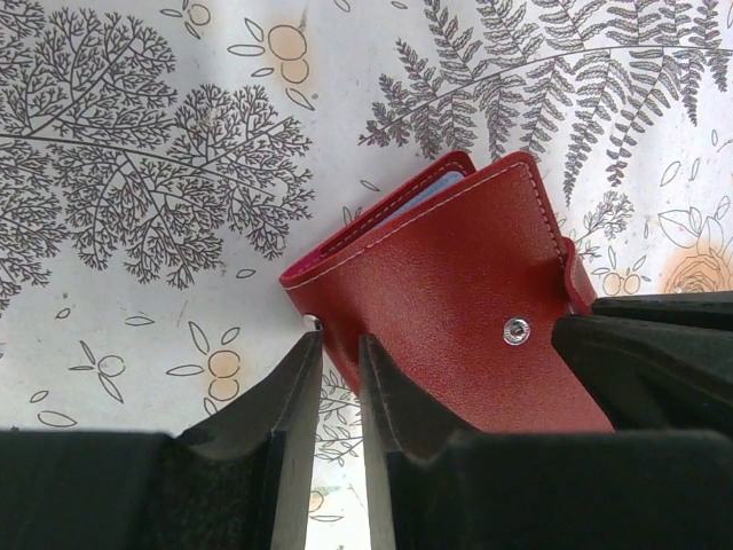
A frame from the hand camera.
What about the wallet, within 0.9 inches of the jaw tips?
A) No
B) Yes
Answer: A) No
